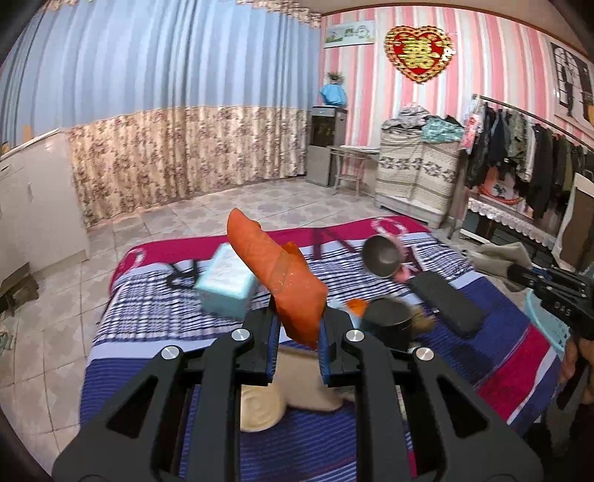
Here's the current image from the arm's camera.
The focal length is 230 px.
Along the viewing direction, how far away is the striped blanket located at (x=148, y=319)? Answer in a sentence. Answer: The estimated depth of the striped blanket located at (x=148, y=319) from the camera is 254mm.
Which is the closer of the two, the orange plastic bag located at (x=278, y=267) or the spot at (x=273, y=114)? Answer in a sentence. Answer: When the orange plastic bag located at (x=278, y=267) and the spot at (x=273, y=114) are compared by distance to the camera, the closer is the orange plastic bag located at (x=278, y=267).
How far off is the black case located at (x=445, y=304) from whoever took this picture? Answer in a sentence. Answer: The camera sees the black case located at (x=445, y=304) at a depth of 305mm.
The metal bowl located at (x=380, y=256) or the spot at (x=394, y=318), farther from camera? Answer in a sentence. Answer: Between the metal bowl located at (x=380, y=256) and the spot at (x=394, y=318), the greater distance from the camera belongs to the metal bowl located at (x=380, y=256).
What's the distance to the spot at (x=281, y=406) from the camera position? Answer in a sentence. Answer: The distance from the camera to the spot at (x=281, y=406) is 171mm.
